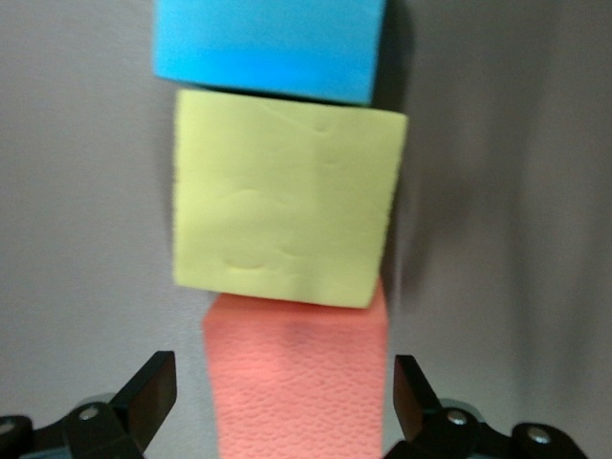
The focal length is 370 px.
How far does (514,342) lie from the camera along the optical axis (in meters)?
0.190

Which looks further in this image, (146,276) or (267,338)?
(146,276)

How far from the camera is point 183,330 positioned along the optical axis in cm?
18.4

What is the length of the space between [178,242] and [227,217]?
17mm

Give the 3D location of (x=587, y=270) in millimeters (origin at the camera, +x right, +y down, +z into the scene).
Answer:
(136, 18, 179)

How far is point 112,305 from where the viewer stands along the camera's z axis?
179 mm

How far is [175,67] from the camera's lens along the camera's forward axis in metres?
0.098

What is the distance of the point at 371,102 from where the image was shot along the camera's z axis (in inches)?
6.07

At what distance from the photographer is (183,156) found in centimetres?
10.4

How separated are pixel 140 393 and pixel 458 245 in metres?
0.144

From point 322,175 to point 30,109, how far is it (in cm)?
13.5

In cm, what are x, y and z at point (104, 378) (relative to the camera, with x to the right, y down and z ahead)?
(-10.6, 7.5, 19.1)

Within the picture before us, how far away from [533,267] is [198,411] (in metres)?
0.187

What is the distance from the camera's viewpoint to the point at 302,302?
0.117 meters

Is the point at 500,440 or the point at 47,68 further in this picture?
the point at 47,68

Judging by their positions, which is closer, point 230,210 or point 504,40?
point 230,210

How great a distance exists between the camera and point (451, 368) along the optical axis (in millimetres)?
193

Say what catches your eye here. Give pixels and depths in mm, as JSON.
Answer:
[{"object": "salmon-orange cube", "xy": [295, 373], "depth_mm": 116}]
